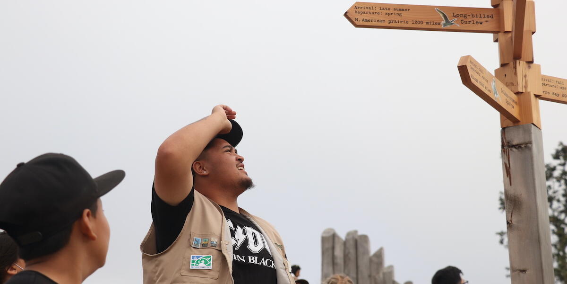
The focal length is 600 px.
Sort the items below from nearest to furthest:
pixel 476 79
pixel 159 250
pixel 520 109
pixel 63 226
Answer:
1. pixel 63 226
2. pixel 159 250
3. pixel 476 79
4. pixel 520 109

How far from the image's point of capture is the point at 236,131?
141 inches

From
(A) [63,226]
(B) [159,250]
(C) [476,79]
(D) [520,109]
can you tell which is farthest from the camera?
(D) [520,109]

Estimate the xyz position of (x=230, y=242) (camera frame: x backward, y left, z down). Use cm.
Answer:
(-289, 25, 48)

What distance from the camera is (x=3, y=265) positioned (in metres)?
2.86

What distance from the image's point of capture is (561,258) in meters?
12.6

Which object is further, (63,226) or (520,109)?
(520,109)

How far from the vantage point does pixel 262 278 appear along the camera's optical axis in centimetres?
291

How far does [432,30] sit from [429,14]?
0.12 metres

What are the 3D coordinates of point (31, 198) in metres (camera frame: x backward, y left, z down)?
(-1.88, 0.79, 0.18)

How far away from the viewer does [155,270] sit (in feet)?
9.14

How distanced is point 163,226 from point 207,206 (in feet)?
0.97

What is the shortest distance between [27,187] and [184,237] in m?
1.02

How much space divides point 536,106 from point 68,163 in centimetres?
365

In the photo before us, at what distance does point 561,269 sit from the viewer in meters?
12.4

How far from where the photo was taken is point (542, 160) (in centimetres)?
445

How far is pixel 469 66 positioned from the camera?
3678 millimetres

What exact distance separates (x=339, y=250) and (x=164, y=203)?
689cm

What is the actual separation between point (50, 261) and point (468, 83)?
2689 millimetres

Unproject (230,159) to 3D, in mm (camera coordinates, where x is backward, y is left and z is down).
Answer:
(-3463, 305, 100)

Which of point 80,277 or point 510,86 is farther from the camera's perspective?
point 510,86

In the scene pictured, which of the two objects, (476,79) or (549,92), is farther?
(549,92)

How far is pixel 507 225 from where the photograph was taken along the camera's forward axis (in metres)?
4.30
